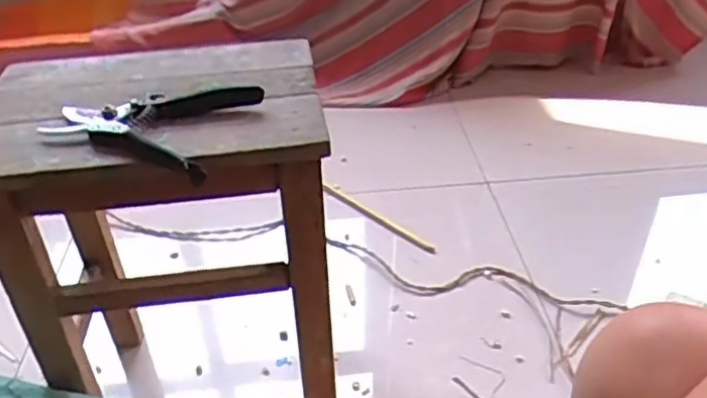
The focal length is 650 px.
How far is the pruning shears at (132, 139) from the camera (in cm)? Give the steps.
Opposite edges: (63, 114), (264, 96)
Actual span parallel to the image plane ≈ 19.7 cm
Span in pixels = √((264 − 63)² + (114 − 96)²) = 202 px
Distance = focal length × actual span ÷ span in pixels = 650 × 19.7 ÷ 202 = 63.4 cm
